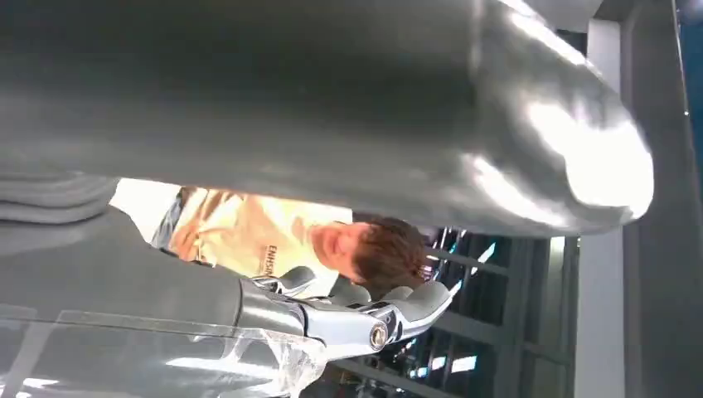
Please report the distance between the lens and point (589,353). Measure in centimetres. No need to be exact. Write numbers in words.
Two hundred eighty-seven centimetres.
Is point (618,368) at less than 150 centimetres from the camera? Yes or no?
No.
